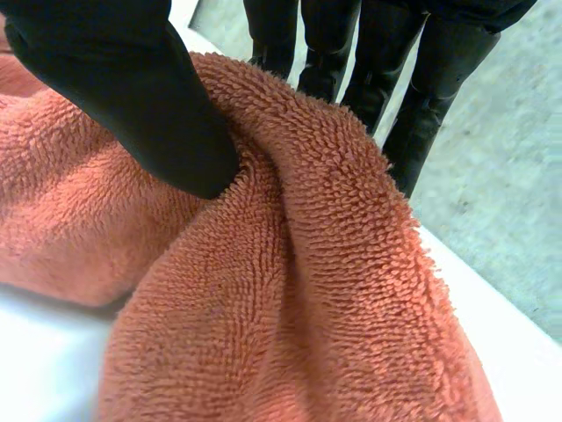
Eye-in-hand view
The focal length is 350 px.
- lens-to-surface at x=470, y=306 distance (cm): 49.8
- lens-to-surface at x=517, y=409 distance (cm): 38.1
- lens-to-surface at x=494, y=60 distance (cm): 53.5
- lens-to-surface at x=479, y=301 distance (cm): 51.9
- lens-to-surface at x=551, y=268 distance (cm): 52.4
